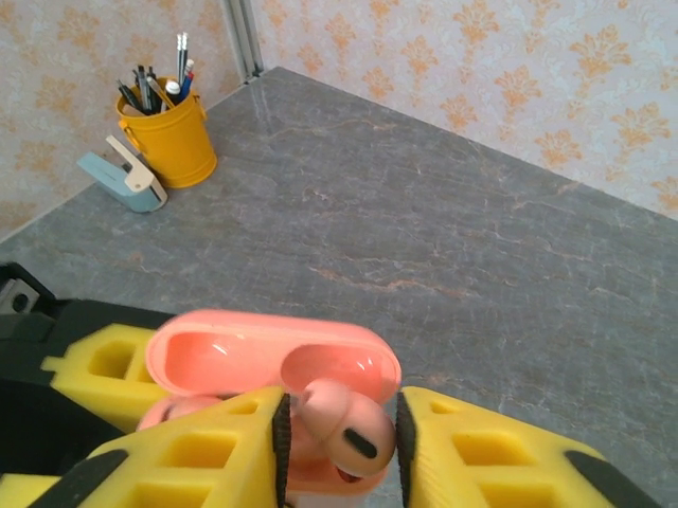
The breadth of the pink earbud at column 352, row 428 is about 15mm.
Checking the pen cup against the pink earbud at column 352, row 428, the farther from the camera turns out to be the pen cup.
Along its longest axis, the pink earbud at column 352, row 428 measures 24mm.
